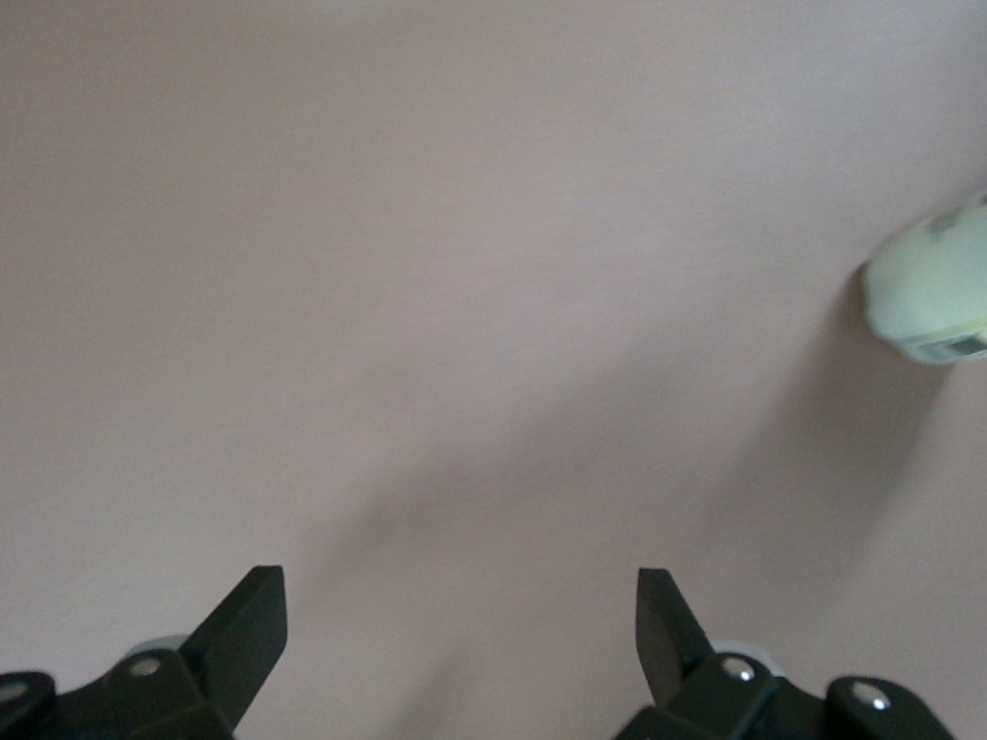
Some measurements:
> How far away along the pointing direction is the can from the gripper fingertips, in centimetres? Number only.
12.2
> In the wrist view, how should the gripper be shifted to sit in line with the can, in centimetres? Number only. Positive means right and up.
[21.2, 9.4]
